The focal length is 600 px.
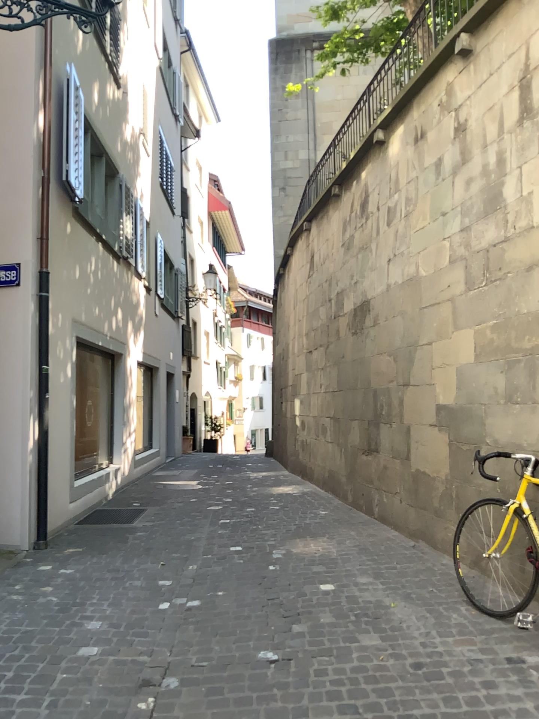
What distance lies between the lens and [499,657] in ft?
9.62

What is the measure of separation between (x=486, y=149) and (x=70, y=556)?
451 cm

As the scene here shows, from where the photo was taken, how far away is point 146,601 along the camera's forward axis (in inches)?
153

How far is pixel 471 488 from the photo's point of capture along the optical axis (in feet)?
14.3

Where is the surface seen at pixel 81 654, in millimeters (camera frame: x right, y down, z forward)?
(-988, 1549, 3121)

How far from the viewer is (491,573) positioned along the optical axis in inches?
146

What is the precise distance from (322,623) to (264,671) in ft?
2.09

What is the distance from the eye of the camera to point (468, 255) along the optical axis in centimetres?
450

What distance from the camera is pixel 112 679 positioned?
2.86m

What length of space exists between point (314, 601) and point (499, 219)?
2.83 m

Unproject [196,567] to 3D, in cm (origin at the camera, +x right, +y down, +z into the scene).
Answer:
(-57, 162, 461)

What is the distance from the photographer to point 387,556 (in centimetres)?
468

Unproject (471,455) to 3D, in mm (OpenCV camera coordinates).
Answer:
(1472, 714, 4379)

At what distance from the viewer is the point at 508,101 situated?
4059mm

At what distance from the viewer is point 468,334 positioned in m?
4.43
